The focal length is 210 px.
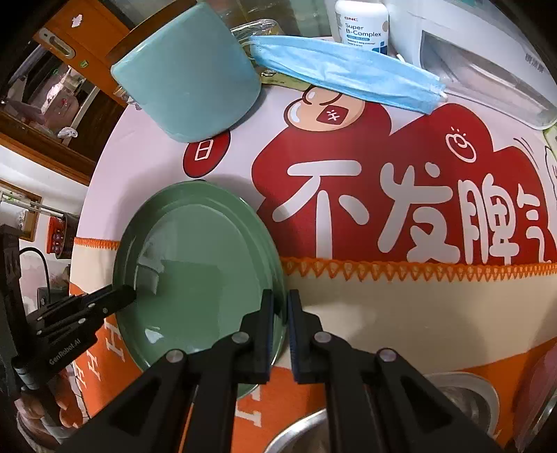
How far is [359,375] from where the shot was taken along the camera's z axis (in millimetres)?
55

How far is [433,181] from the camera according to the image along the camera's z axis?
0.413ft

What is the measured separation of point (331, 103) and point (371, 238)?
0.128 meters

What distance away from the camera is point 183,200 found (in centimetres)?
16.3

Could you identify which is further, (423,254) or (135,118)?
(135,118)

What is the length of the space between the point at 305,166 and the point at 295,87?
9.9cm

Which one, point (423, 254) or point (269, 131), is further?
point (269, 131)

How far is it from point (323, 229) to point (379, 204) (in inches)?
1.72

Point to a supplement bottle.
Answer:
(362, 21)

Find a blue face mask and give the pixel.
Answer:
(348,73)

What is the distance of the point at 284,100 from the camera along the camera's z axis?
0.177 m

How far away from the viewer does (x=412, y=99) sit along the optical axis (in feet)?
0.405

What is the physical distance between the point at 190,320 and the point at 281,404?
9.6cm

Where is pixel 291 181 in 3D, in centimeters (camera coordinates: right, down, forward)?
(0.9, -4.4, 15.7)

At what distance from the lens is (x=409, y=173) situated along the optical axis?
132 mm

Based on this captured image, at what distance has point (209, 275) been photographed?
15.1 centimetres

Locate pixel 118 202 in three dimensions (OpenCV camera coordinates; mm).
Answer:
(-216, -49, 221)

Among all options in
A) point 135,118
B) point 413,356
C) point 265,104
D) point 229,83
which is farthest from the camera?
point 135,118

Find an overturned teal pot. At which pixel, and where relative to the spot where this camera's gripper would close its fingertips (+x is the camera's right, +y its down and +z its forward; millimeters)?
(188, 80), offset (-72, -160, -9)

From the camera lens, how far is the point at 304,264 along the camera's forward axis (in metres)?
0.141
